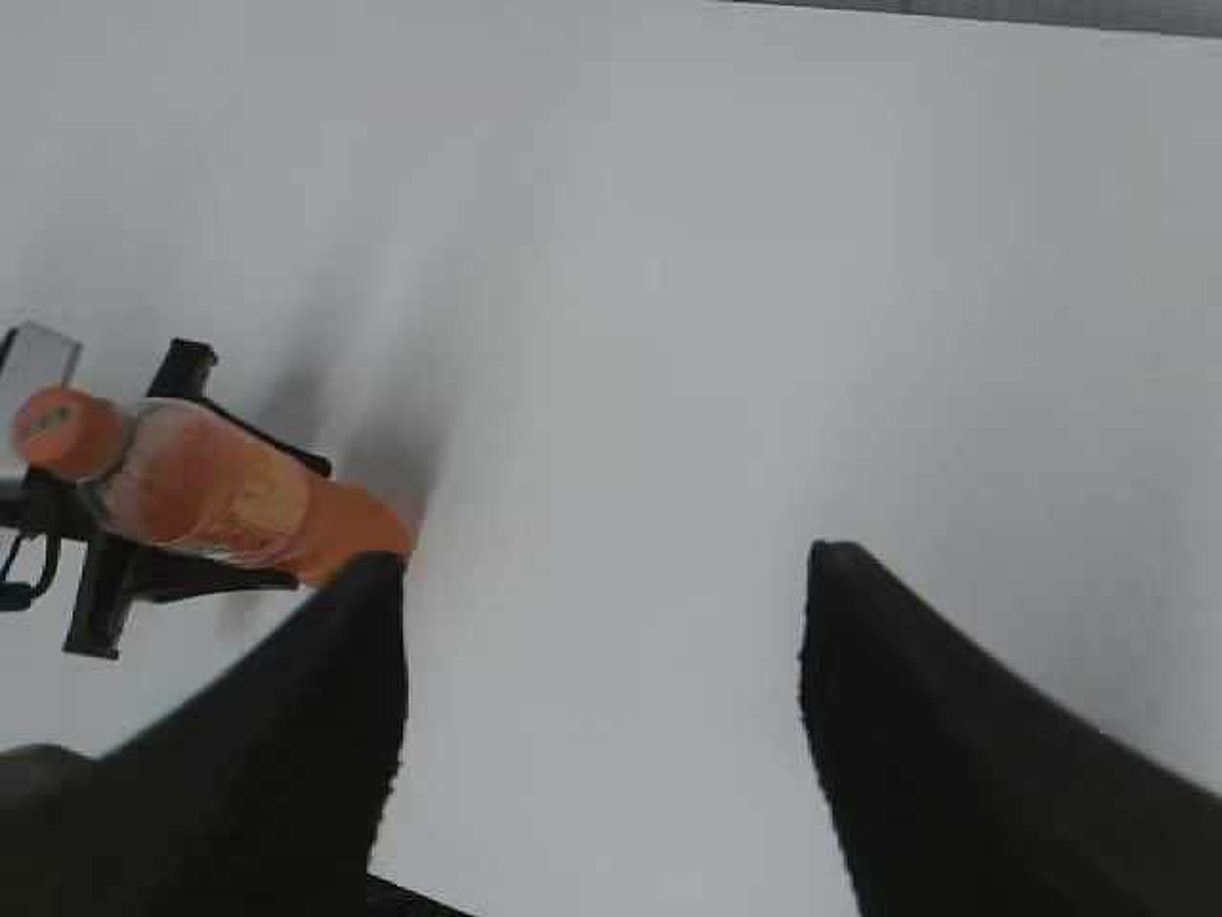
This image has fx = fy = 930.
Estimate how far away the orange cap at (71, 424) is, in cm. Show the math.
Physical size ≈ 3.0 cm
Edge pixels: (56, 472), (82, 392)
Apparent size = √((82 − 56)² + (472 − 392)²) = 84 px
Depth = focal length × physical size ÷ apparent size = 930 × 3.0 ÷ 84 = 33.2 cm
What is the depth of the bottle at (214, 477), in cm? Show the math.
Physical size ≈ 5.7 cm
Edge pixels: (193, 555), (230, 424)
Apparent size = √((230 − 193)² + (555 − 424)²) = 136 px
Depth = focal length × physical size ÷ apparent size = 930 × 5.7 ÷ 136 = 39.0 cm
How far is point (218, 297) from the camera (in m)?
0.62
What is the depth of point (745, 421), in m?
0.51
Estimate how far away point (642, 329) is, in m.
0.55
